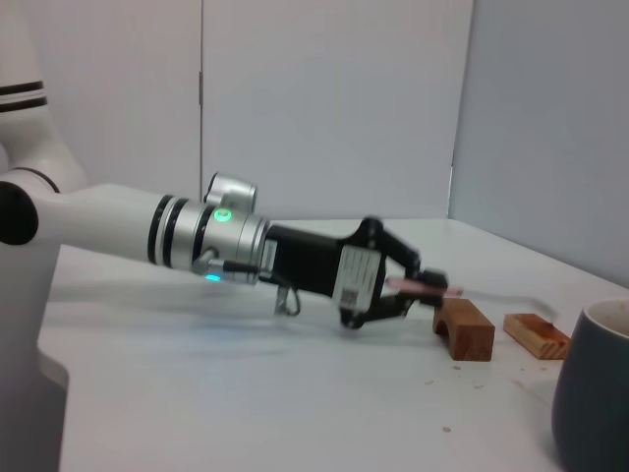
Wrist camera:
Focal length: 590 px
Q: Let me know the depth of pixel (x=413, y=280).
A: 46.0 cm.
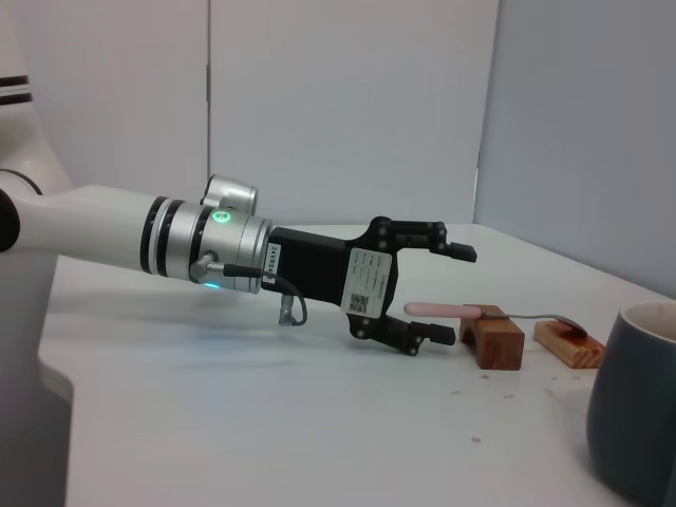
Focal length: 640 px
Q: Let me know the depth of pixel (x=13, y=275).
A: 78.5 cm.
